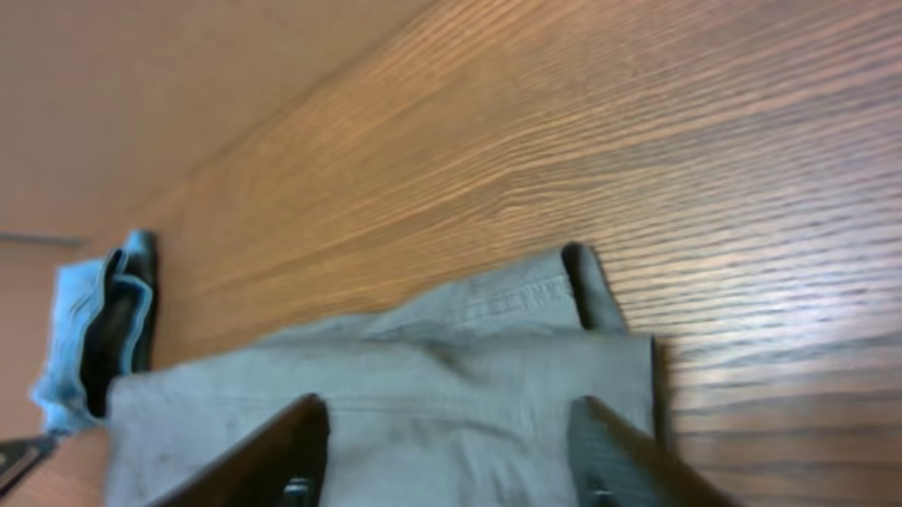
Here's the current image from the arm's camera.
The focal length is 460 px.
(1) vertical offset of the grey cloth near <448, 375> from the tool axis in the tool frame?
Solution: 85 millimetres down
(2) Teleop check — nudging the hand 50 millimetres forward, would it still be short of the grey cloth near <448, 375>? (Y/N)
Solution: Y
